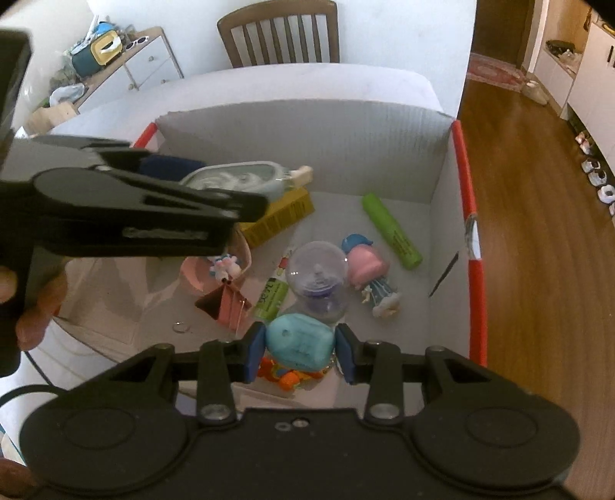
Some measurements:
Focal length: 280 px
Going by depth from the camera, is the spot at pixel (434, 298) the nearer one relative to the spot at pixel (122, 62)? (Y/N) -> Y.
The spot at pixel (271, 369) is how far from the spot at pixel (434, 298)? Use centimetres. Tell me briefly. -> Approximately 13.9 cm.
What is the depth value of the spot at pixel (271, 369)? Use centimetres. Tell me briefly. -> About 20.9 cm from the camera.
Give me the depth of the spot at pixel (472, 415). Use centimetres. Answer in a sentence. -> The spot at pixel (472, 415) sits about 4.9 cm away.
